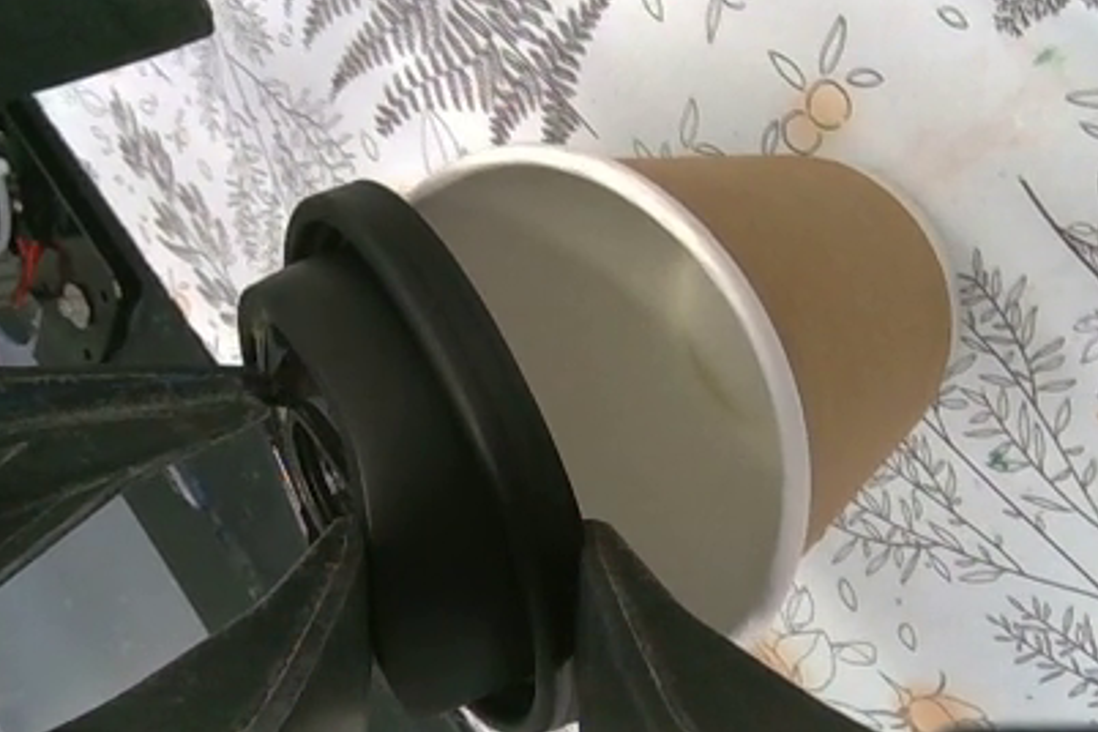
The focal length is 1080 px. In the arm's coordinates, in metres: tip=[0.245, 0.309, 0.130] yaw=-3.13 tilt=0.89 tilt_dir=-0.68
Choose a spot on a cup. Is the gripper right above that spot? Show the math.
Cup: pixel (815, 326)
Where the gripper would land: (856, 359)
Offset right in the picture ≈ 0.023 m (as if seen from straight overhead; perspective puts the point's pixel left of the landing spot)
Offset up in the picture ≈ 0.026 m
Picture right, in the arm's axes = (cos(yaw), sin(yaw)) = (cos(-3.13), sin(-3.13)) = (-1.000, -0.012)
Picture up, in the arm's axes = (-sin(yaw), cos(yaw)) = (0.012, -1.000)
Move = offset right × picture right + offset up × picture up = 0.023 × (-1.000, -0.012) + 0.026 × (0.012, -1.000) = (-0.023, -0.026) m
Target = tip + move = (0.245, 0.309) + (-0.023, -0.026) = (0.222, 0.283) m
Distance to move = √((-0.023)² + (-0.026)²) = 0.035 m
Lined up (within 0.02 m)? 0.035 ≥ 0.02, so no
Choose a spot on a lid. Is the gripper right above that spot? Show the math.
Lid: pixel (419, 460)
Where the gripper would land: (856, 359)
Offset right in the picture ≈ 0.002 m
Offset up in the picture ≈ 0.017 m (as if seen from straight overhead; perspective puts the point's pixel below the landing spot)
Picture right, in the arm's axes = (cos(yaw), sin(yaw)) = (cos(-3.13), sin(-3.13)) = (-1.000, -0.012)
Picture up, in the arm's axes = (-sin(yaw), cos(yaw)) = (0.012, -1.000)
Move = offset right × picture right + offset up × picture up = 0.002 × (-1.000, -0.012) + 0.017 × (0.012, -1.000) = (-0.002, -0.017) m
Target = tip + move = (0.245, 0.309) + (-0.002, -0.017) = (0.243, 0.292) m
Distance to move = √((-0.002)² + (-0.017)²) = 0.017 m
Lined up (within 0.02 m)? 0.017 < 0.02, so yes
